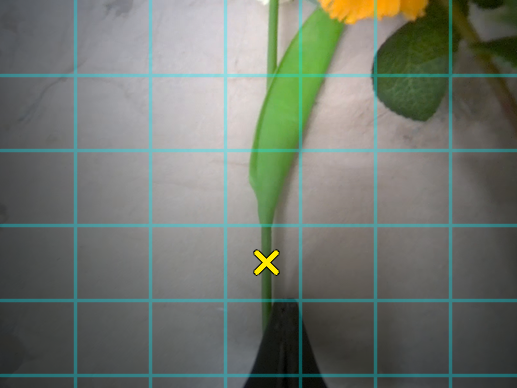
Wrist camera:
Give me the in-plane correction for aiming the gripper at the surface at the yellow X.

0.008 metres left, 0.013 metres up

